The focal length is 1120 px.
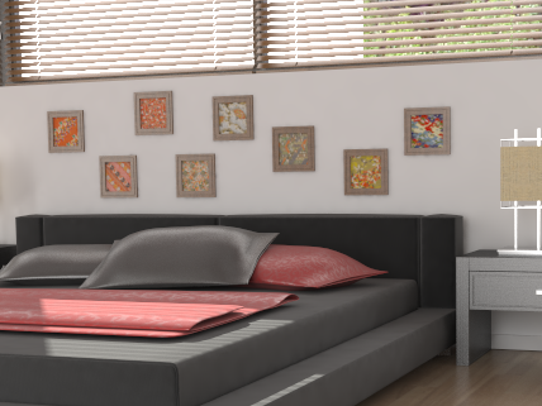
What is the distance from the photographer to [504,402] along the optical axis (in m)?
3.60

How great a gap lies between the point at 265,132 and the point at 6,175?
1416 millimetres

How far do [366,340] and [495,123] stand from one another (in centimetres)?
135

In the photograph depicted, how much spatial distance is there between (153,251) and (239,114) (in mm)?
960

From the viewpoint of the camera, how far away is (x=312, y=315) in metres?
3.54

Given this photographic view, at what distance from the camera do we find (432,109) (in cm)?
476

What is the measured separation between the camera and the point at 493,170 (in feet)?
15.3

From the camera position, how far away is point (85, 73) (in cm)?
578

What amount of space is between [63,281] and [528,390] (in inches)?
76.4

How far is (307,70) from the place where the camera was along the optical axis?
5271 millimetres

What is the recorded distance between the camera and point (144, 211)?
17.5ft

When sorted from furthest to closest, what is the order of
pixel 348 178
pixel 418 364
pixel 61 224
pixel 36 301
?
1. pixel 61 224
2. pixel 348 178
3. pixel 418 364
4. pixel 36 301

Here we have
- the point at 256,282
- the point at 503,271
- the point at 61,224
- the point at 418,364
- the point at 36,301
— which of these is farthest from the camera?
the point at 61,224

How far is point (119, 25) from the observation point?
575 centimetres

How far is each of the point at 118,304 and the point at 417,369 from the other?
131 cm

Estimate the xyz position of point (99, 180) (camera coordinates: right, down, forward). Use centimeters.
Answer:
(-82, -11, 543)

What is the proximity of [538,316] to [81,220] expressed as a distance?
213 centimetres

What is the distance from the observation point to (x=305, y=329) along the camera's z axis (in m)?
3.46

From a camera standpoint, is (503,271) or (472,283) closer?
(472,283)

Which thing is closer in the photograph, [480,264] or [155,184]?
[480,264]

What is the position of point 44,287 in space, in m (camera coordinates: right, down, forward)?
(-0.91, 0.34, 4.56)

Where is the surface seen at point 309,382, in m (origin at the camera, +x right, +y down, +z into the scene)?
(0.11, 0.49, 3.05)
